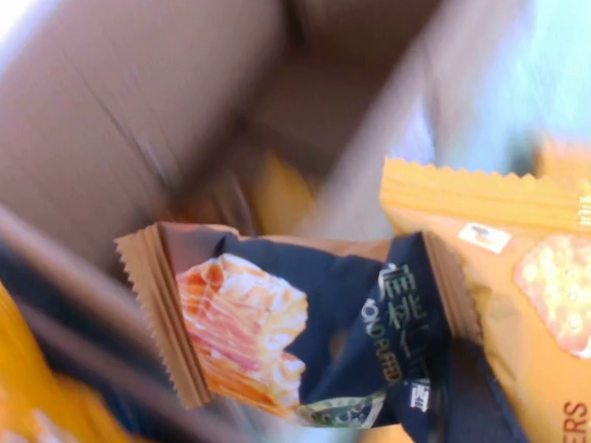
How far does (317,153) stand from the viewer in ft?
1.65

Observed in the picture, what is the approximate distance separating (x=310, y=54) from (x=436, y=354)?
469 mm

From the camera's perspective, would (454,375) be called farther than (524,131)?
No

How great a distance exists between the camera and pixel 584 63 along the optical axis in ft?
1.78

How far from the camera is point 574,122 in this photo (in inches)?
20.26

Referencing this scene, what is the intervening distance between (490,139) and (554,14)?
0.16 metres

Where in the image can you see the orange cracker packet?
[554, 305]

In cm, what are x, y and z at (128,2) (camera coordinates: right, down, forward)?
(-9.9, -13.0, 37.5)

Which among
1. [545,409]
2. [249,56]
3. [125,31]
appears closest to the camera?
[545,409]

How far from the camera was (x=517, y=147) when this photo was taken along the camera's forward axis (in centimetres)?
50.8

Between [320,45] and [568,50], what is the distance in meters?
0.22

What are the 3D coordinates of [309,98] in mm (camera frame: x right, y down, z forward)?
(12, -104, 526)

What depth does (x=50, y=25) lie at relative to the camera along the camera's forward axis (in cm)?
34.2

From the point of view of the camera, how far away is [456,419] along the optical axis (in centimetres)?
8.3

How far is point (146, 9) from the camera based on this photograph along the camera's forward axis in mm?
388

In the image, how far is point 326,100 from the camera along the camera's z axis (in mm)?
523

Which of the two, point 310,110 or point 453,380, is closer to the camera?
point 453,380

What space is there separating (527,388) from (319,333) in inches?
1.31
